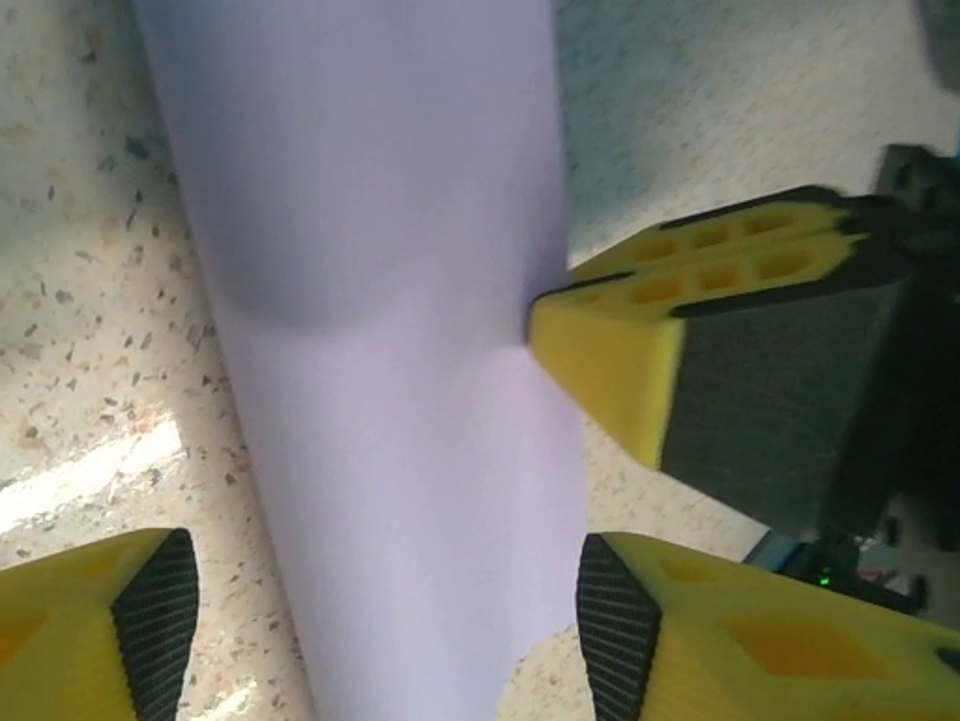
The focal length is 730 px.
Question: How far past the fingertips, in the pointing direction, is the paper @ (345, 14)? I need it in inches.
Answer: The along-axis distance from the fingertips to the paper @ (345, 14) works out to 2.3 inches.

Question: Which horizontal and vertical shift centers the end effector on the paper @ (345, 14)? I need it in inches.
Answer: You point straight at the paper @ (345, 14) after moving 0.3 inches left and 2.4 inches up.

